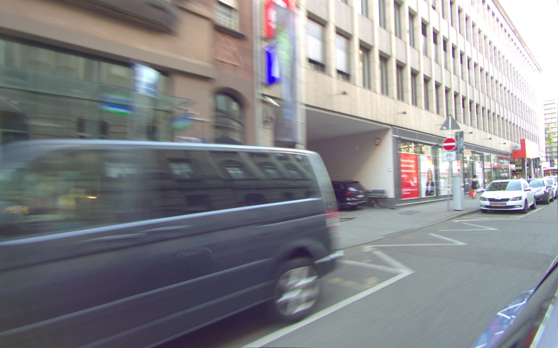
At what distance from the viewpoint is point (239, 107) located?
8970 mm

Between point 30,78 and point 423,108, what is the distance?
57.4 feet

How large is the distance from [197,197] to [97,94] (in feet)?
16.2

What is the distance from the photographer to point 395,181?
1447 cm

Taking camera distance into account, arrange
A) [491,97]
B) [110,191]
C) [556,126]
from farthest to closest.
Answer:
1. [556,126]
2. [491,97]
3. [110,191]

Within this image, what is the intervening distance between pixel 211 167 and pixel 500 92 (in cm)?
3626

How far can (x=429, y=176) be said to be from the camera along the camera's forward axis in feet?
56.2

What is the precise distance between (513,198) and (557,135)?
240 feet

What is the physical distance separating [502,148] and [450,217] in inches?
902

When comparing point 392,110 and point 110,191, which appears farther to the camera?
point 392,110

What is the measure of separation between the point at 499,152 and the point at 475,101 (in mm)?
7574

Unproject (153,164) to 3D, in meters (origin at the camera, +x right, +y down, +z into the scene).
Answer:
(-1.04, -0.05, 2.46)

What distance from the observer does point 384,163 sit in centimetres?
1492

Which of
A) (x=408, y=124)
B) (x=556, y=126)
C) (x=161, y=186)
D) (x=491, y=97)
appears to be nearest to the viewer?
(x=161, y=186)

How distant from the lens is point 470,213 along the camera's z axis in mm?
12770

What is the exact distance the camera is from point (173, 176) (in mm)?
2504

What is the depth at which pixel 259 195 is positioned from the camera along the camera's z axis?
2997mm

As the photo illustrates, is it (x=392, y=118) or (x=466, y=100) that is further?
(x=466, y=100)

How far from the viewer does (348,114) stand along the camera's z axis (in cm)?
1212

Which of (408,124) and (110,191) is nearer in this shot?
(110,191)

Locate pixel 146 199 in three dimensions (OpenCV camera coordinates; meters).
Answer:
(-1.06, 0.23, 2.37)

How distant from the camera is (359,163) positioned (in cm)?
1605

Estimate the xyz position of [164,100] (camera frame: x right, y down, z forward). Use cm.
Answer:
(-280, -172, 731)
